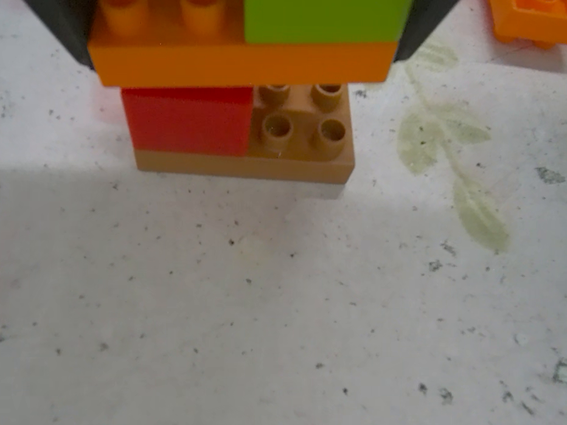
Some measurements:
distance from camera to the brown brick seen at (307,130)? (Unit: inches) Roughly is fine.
5 in
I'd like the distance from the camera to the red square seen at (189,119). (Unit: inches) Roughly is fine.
4 in
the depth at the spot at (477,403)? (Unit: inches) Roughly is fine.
4 in
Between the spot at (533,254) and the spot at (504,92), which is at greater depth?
the spot at (504,92)
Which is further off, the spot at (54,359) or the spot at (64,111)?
the spot at (64,111)
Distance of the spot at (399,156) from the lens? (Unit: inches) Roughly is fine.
6 in
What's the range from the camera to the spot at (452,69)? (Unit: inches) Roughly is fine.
6 in
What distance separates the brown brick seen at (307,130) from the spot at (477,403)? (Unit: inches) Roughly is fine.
3 in
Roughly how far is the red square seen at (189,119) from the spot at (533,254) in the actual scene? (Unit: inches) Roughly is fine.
4 in
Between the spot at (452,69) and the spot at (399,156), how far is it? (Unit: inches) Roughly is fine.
2 in
